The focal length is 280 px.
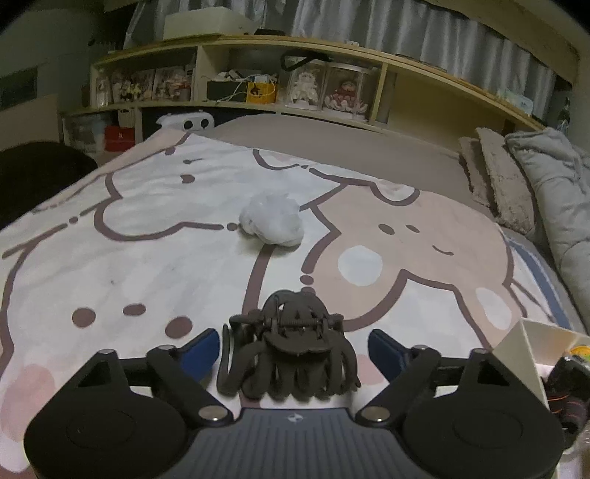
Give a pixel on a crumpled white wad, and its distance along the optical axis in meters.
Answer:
(272,220), 0.246 meters

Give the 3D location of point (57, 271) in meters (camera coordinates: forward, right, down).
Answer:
(0.181, -0.216, 0.002)

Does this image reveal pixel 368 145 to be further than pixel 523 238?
Yes

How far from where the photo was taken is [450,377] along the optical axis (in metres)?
0.090

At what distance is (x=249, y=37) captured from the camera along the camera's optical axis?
2.344 feet

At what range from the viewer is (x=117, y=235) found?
239mm

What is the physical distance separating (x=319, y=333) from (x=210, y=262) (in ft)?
0.449

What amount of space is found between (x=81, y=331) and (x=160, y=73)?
1.359m

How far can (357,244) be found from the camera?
0.989 feet

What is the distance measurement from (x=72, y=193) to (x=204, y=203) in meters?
0.209

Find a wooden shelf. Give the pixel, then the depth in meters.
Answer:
[424,77], 0.741 meters

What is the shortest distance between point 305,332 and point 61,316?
18.6cm

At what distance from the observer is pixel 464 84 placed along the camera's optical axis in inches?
25.62

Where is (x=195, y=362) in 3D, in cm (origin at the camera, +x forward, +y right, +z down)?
(11.2, -4.4, 4.1)

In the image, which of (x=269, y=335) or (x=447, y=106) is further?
(x=447, y=106)

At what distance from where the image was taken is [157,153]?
1.318 ft

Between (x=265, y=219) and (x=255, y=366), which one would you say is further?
(x=265, y=219)

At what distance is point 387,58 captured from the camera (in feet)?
2.219

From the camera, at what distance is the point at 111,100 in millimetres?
1010
